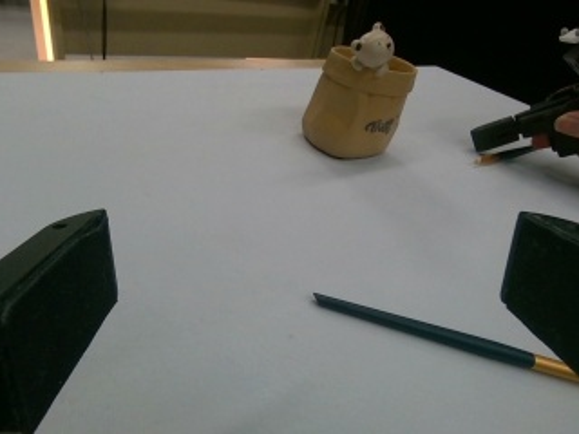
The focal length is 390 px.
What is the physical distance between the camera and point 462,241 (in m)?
0.279

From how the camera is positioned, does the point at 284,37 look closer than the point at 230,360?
No

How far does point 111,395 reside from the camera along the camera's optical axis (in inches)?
5.55

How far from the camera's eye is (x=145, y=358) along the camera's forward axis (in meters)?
0.156

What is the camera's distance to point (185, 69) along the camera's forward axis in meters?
0.480

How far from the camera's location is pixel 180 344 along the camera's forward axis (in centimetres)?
16.5

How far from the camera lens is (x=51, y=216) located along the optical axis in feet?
0.681

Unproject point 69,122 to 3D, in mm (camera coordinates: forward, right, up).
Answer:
(296, -172, 74)

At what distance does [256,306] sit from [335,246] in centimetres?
7.3

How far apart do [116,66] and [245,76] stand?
0.152 m

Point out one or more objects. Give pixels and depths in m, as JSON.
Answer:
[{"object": "dark brush", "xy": [446, 337], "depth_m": 0.197}, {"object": "pot", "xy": [359, 103], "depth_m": 0.311}]

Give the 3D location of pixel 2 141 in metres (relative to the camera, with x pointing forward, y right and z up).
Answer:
(0.255, -0.195, 0.051)

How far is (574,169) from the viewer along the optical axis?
44.3cm

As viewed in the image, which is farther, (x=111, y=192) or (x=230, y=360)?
(x=111, y=192)

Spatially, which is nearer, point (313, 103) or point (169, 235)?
point (169, 235)

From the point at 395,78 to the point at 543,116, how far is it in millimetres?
172

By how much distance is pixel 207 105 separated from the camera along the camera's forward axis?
37.3cm

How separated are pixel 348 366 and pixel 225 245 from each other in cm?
9.2
